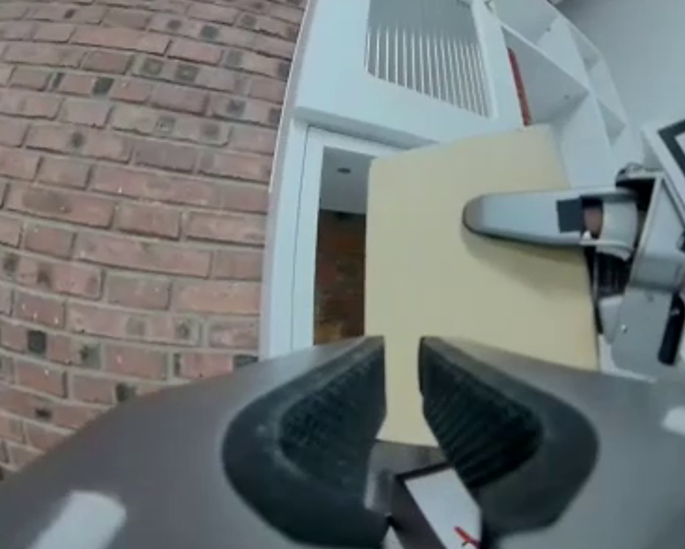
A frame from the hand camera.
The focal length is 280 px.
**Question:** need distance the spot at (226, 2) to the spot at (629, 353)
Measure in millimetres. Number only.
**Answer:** 887

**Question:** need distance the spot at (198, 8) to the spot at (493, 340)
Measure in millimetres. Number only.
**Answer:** 820

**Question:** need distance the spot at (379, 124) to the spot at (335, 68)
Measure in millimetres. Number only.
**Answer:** 69

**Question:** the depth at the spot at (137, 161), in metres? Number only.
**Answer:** 0.444

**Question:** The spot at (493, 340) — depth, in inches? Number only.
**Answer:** 6.6

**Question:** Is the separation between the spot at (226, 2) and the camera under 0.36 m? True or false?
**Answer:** false

